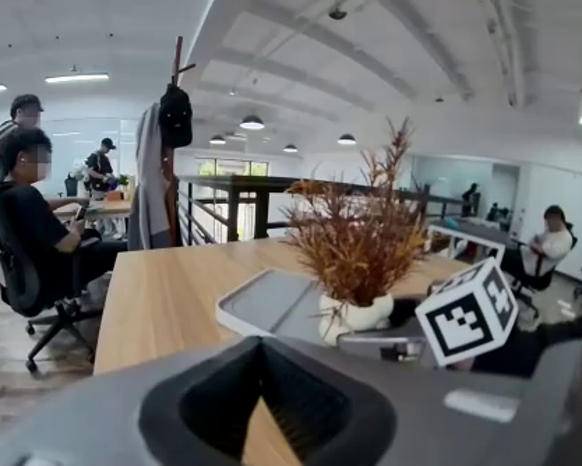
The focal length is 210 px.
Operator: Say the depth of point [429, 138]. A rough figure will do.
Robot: about 529 cm
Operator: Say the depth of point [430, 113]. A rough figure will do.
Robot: about 504 cm
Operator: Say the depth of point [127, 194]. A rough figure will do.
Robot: about 164 cm
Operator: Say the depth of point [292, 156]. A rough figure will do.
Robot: about 686 cm
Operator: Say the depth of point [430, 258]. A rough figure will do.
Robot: about 82 cm
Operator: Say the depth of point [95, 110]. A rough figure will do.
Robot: about 292 cm
